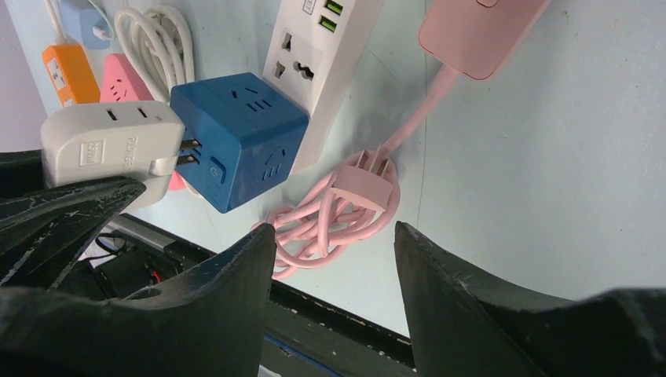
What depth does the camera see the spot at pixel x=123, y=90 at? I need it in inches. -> roughly 13.5in
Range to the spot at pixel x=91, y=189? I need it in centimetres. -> roughly 15.1cm
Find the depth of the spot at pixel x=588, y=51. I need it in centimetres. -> roughly 15.5cm
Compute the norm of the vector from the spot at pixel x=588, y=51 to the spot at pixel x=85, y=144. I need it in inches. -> roughly 8.8in
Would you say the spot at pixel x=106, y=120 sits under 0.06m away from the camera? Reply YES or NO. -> NO
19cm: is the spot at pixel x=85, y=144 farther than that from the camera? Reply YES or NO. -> NO
